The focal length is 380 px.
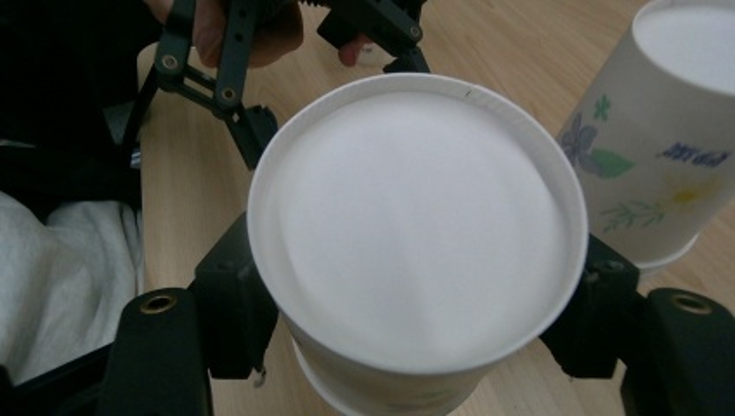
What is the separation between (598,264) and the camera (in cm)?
6.9

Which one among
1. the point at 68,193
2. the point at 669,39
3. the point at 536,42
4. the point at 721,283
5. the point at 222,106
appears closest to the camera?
the point at 669,39

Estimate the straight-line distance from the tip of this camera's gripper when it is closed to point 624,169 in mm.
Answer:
81

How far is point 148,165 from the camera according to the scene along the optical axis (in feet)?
1.125

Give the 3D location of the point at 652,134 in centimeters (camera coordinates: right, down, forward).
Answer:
(8.8, -2.2, 11.5)

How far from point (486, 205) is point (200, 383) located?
2.27 inches

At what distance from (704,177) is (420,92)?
99 mm

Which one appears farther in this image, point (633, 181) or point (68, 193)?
point (68, 193)

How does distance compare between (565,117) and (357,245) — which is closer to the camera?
(357,245)

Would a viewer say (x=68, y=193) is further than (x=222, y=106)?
Yes

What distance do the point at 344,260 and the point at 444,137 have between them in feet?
0.114

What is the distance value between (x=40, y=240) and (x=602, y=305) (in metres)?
0.288

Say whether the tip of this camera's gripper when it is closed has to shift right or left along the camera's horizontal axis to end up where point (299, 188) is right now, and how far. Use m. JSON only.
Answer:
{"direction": "left", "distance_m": 0.023}

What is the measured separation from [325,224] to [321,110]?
0.087ft

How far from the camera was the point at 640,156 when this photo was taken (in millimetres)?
120

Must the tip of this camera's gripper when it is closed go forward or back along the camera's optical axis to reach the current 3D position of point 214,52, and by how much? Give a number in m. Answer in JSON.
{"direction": "forward", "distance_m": 0.053}

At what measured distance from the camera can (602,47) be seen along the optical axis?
0.376m

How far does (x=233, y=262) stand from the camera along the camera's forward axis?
0.069 metres

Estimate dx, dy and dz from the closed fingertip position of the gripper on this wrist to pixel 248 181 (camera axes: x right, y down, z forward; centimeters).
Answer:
(-10.9, -2.9, 20.9)

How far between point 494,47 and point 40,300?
1.403ft

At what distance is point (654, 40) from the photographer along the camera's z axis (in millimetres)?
114

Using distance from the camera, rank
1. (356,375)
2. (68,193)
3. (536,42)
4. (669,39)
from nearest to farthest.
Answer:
(356,375) → (669,39) → (68,193) → (536,42)

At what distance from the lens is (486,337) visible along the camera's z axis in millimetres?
63

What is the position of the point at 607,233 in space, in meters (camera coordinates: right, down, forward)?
(0.095, 0.010, 0.147)

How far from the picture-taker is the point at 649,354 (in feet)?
0.204

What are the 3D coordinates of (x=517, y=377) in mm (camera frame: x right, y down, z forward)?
(89, 101, 222)

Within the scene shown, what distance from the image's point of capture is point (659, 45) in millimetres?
112
